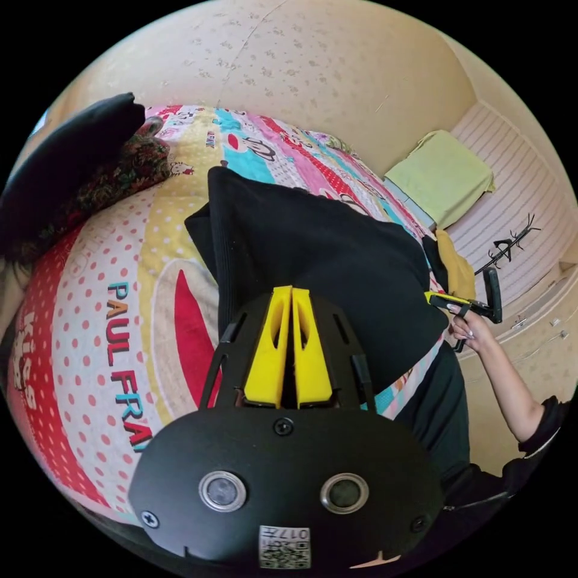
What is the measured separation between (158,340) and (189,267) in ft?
0.29

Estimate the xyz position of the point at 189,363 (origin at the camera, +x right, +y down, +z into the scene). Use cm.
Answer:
(-9.0, 6.1, 12.9)

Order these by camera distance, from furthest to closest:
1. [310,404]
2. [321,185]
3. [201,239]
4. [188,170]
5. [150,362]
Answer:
[321,185] > [188,170] > [201,239] > [150,362] > [310,404]

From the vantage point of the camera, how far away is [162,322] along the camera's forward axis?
134mm

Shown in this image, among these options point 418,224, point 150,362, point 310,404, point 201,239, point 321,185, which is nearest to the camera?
point 310,404

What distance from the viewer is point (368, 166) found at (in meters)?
1.77

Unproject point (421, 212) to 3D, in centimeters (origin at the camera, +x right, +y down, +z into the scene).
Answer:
(175.2, -110.7, 173.1)

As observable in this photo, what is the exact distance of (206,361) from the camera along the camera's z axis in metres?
0.14

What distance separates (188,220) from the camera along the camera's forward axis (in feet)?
0.59

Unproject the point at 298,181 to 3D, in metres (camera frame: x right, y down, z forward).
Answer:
(0.022, -0.357, 0.466)

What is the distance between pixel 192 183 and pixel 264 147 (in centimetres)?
43.2

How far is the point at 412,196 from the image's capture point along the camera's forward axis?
174.7cm

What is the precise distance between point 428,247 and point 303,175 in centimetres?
73.7

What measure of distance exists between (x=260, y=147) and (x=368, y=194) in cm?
54.0

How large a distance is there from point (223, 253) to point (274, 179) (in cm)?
36.4

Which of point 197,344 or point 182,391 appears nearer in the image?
point 182,391

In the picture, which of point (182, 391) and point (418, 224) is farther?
point (418, 224)

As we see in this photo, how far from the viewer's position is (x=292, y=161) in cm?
53.3

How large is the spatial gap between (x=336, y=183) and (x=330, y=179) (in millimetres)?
31

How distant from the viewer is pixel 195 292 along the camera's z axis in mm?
163

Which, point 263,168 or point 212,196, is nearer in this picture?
point 212,196

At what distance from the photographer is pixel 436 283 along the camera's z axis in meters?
0.56

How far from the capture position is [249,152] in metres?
0.41
